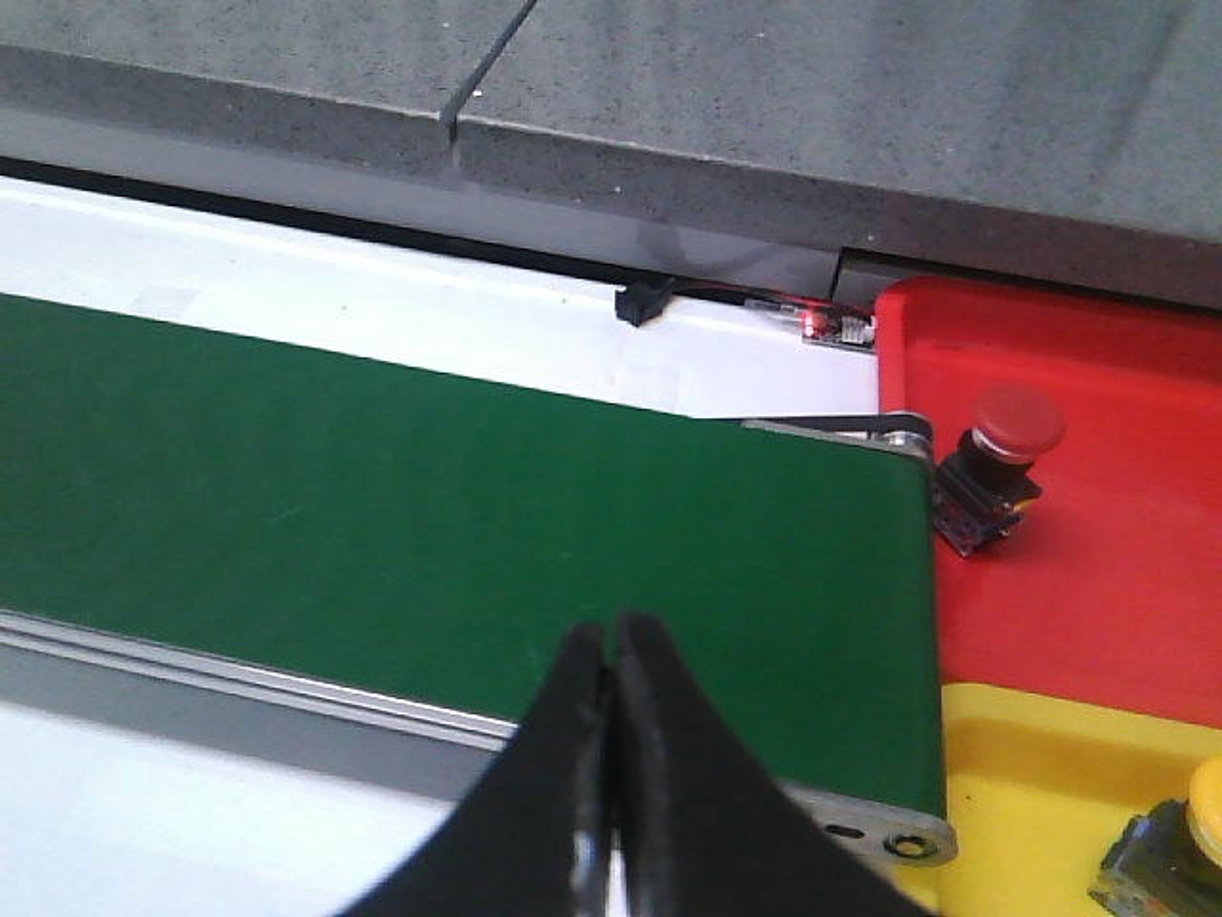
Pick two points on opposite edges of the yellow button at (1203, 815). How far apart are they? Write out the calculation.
Actual size: about 2.6 cm
Edges: (1203, 763), (1203, 853)
Size in the image = 853 - 763 = 90 px
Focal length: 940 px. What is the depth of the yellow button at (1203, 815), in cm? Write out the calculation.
Depth = focal length * actual size / size in the image = 940 * 2.6 / 90 = 27.2 cm
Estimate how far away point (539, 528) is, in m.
0.348
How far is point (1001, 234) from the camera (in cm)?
48.1
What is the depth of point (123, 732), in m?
0.358
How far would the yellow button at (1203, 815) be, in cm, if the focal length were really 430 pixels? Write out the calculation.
Depth = focal length * actual size / size in the image = 430 * 2.6 / 90 = 12.4 cm
